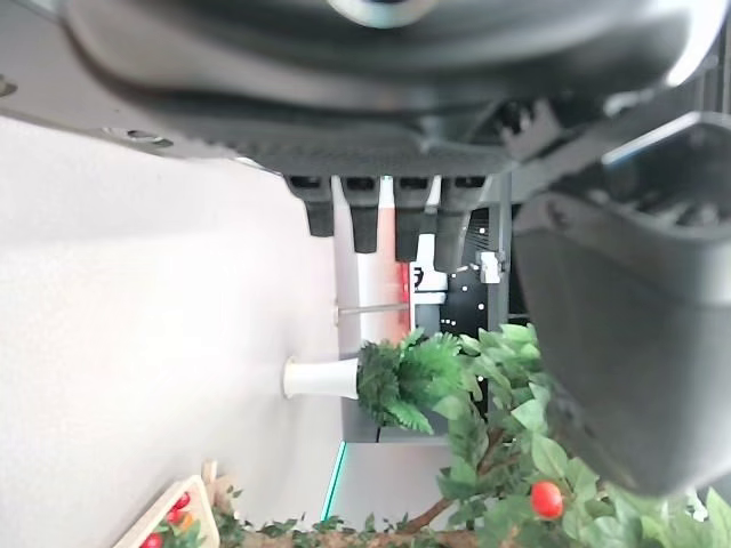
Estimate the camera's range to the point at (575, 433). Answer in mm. It's 84 mm away.
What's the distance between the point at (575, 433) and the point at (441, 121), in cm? Approximately 7.8 cm.
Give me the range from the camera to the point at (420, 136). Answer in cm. Approximately 6.0 cm.
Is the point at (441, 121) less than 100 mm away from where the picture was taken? Yep
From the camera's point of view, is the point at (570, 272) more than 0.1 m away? Nope
